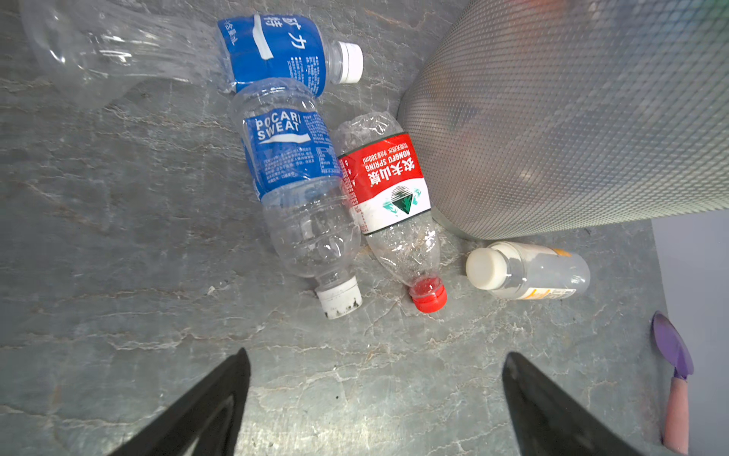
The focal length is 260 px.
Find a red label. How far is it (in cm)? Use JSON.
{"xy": [383, 163], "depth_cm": 20.9}
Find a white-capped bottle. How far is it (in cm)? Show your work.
Pixel: (520, 271)
Endpoints: (524, 299), (531, 245)
Size in pixels = sqrt((531 - 524)^2 + (299 - 245)^2) = 54 px
True size: about 5.4 cm
Depth = focal length * true size / size in pixels = 260 * 5.4 / 54 = 26.0 cm
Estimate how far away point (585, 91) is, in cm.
13.6
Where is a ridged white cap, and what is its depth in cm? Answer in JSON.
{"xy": [353, 59], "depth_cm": 22.7}
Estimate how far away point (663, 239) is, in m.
0.547
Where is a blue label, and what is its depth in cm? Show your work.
Pixel: (274, 46)
Endpoints: (229, 53), (324, 56)
Size in pixels = sqrt((324 - 229)^2 + (56 - 53)^2) = 95 px
True size: about 6.6 cm
Depth = focal length * true size / size in pixels = 260 * 6.6 / 95 = 18.1 cm
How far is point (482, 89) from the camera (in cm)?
18.8
